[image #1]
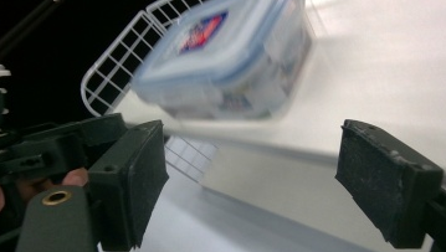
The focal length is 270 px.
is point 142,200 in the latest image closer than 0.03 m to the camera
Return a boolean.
False

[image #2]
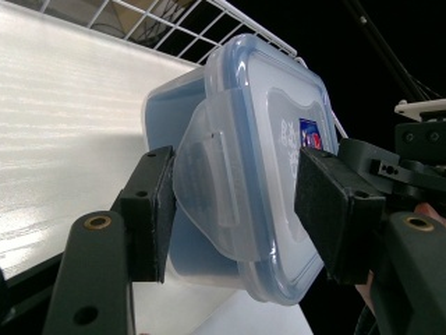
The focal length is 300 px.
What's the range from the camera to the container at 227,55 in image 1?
0.144 m.

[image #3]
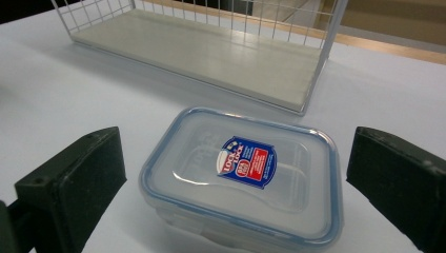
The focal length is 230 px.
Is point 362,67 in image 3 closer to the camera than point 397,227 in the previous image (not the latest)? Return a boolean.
False

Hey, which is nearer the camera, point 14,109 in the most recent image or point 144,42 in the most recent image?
Point 14,109 in the most recent image.

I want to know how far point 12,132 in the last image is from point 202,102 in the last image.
0.206 m.

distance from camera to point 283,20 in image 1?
0.154 m.

